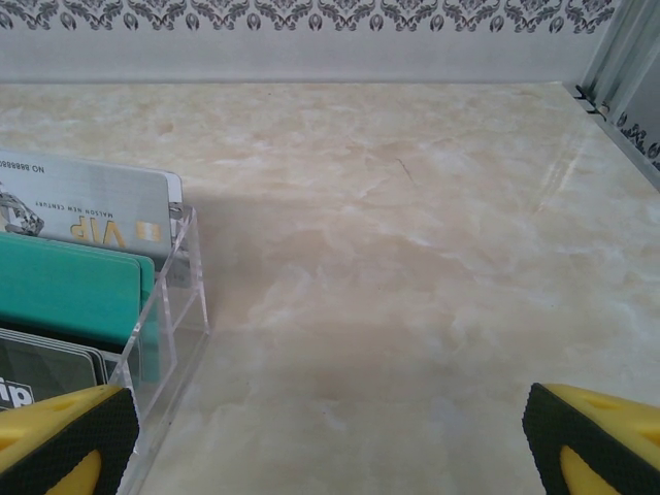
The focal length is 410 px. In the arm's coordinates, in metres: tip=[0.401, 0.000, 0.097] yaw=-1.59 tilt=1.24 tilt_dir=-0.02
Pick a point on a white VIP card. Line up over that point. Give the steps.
White VIP card: pixel (88, 211)
Going straight down, the gripper lands: below the image
Offset right in the image ≈ -0.107 m
Offset up in the image ≈ 0.097 m
Image right, in the arm's axes = (cos(yaw), sin(yaw)) = (cos(-1.59), sin(-1.59)) = (-0.019, -1.000)
Image up, in the arm's axes = (-sin(yaw), cos(yaw)) = (1.000, -0.019)
Move = offset right × image right + offset up × image up = -0.107 × (-0.019, -1.000) + 0.097 × (1.000, -0.019) = (0.099, 0.105) m
Target = tip + move = (0.401, 0.000) + (0.099, 0.105) = (0.500, 0.105) m
Length of the move = √(0.099² + 0.105²) = 0.144 m
Lined up already (within 0.02 m)? 0.144 ≥ 0.02, so no
